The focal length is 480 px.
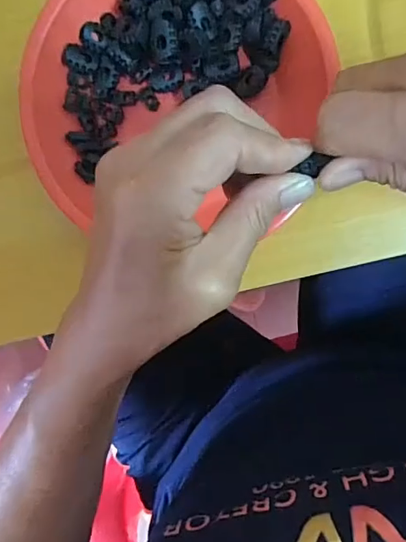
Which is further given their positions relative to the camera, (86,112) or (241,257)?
(86,112)

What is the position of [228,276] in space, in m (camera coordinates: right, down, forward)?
(0.010, 0.002, 0.197)

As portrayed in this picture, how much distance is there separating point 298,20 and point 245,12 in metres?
0.034

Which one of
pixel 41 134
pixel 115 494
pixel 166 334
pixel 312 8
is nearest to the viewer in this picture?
pixel 166 334

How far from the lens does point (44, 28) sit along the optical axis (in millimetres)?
304

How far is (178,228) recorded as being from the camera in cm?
17.8

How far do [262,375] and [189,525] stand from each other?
20.9 centimetres

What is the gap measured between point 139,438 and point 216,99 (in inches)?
13.82

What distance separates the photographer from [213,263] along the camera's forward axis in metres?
0.196

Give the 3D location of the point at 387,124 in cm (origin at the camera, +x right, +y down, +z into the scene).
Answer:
(6.4, -5.1, 16.7)

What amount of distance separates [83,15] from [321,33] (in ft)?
0.492

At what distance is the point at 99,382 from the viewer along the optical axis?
0.733 ft

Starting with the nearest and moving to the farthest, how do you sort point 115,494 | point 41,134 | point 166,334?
1. point 166,334
2. point 41,134
3. point 115,494

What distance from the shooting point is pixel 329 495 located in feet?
0.747

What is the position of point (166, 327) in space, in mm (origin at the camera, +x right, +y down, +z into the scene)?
(-15, 24, 203)

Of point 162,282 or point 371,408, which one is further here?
point 371,408

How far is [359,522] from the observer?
0.202m

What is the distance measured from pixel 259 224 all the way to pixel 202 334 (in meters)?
0.286

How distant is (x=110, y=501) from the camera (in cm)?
44.7

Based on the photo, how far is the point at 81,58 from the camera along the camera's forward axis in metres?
0.313

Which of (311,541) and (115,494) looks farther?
(115,494)

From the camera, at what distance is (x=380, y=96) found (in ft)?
0.556

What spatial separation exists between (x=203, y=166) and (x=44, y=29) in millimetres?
198
